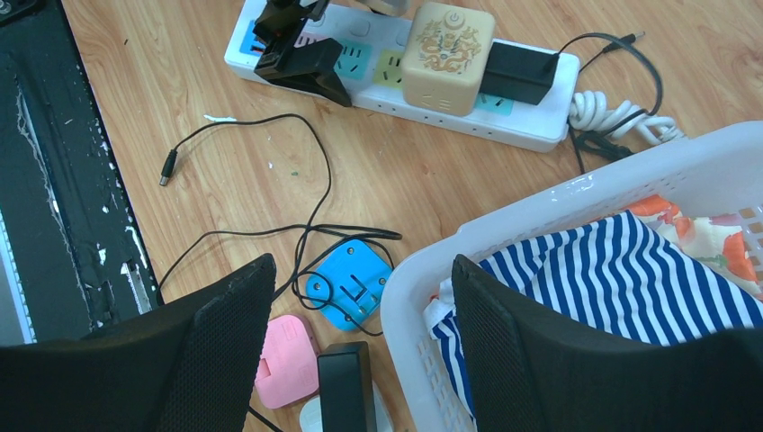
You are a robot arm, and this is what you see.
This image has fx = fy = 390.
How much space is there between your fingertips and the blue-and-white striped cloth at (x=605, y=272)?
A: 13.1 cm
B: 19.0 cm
B

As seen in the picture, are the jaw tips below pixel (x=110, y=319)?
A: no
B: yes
A

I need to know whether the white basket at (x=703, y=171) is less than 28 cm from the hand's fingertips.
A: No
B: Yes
B

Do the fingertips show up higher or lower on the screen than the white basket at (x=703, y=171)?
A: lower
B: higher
A

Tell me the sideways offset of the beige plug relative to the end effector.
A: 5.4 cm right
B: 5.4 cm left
A

